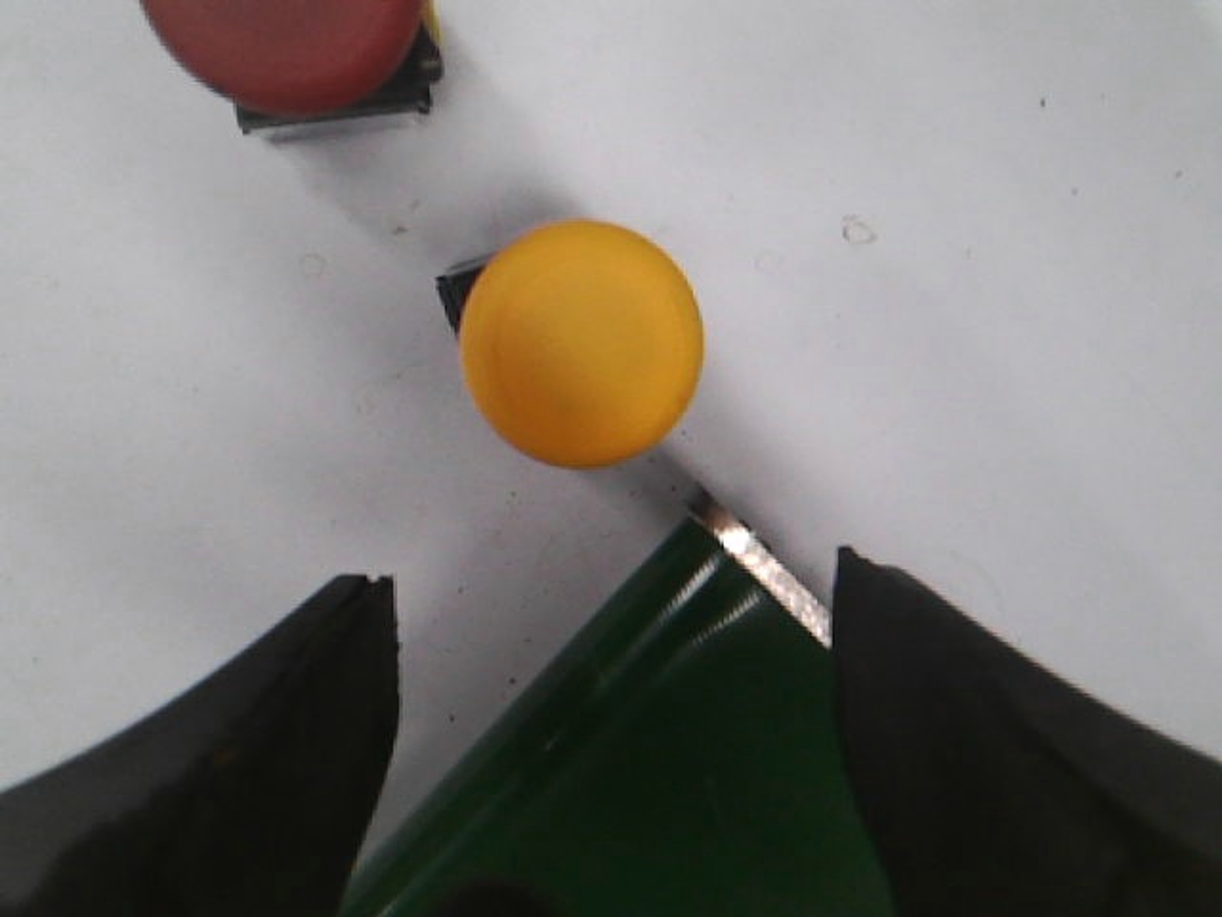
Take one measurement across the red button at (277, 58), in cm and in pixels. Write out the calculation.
True span: about 3.0 cm
Opposite edges: (178, 58), (403, 58)
Span in the image = 403 - 178 = 225 px
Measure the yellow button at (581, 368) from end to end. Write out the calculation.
True span: about 3.9 cm
Opposite edges: (581, 222), (581, 467)
Span in the image = 467 - 222 = 245 px
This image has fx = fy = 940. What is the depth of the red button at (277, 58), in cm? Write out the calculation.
Depth = focal length * true span / span in the image = 940 * 3.0 / 225 = 12.5 cm
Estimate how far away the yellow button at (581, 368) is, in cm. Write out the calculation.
Depth = focal length * true span / span in the image = 940 * 3.9 / 245 = 15.0 cm
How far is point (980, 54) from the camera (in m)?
0.232
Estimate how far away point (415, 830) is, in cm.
17.0
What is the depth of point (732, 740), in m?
0.171
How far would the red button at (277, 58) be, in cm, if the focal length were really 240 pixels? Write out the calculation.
Depth = focal length * true span / span in the image = 240 * 3.0 / 225 = 3.2 cm
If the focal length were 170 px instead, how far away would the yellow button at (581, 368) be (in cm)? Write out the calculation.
Depth = focal length * true span / span in the image = 170 * 3.9 / 245 = 2.7 cm
